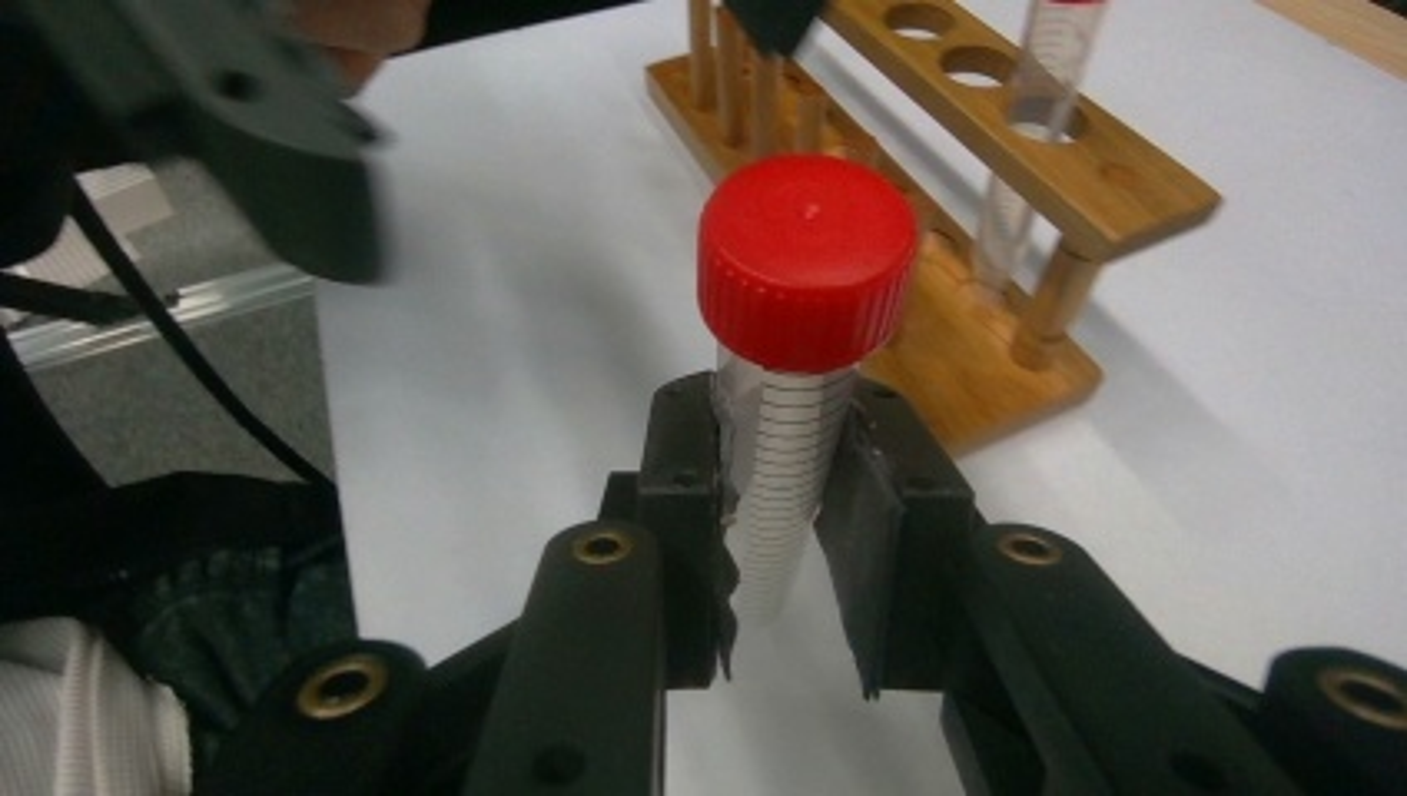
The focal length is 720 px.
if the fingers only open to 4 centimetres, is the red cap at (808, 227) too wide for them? no
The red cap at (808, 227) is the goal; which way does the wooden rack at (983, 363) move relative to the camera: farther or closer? closer
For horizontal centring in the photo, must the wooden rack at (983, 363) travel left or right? left
